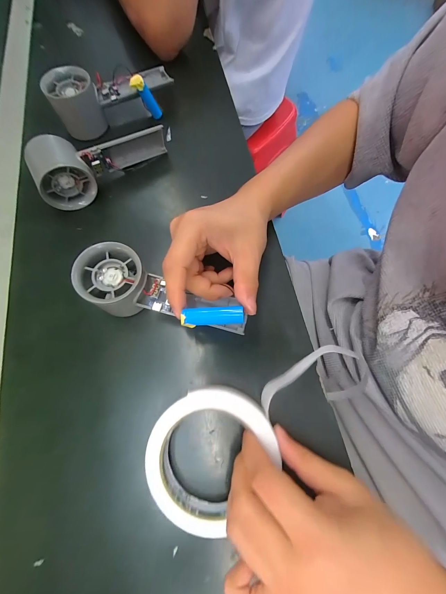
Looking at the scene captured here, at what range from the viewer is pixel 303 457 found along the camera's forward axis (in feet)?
0.59

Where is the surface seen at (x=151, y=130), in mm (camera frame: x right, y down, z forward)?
(-85, -198, 286)

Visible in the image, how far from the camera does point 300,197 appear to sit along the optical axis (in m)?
0.31

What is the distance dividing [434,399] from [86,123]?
52.5 centimetres

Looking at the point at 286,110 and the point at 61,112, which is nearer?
the point at 61,112

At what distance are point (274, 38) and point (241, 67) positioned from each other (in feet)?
0.24

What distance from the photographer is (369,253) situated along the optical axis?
0.43 metres

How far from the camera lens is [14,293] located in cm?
25.9

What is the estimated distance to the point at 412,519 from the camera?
12.39 inches

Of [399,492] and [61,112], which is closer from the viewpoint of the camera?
[61,112]

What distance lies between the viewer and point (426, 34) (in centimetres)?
22.1

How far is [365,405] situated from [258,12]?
2.232 ft

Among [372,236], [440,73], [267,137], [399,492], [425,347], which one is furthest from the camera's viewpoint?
[372,236]

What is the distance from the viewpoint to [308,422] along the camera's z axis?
24.6 centimetres

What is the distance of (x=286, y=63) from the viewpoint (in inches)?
21.85

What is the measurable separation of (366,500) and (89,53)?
2.304 feet

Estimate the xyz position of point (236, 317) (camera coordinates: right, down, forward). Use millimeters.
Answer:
(11, 16, 191)

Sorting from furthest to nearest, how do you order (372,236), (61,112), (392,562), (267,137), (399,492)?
(372,236), (267,137), (399,492), (61,112), (392,562)

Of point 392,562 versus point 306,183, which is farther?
point 306,183

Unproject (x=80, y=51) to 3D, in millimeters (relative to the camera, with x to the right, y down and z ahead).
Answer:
(-252, -436, 426)

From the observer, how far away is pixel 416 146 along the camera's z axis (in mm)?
236

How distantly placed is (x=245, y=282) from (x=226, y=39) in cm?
55.2

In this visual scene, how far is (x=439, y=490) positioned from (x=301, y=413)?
22.9cm
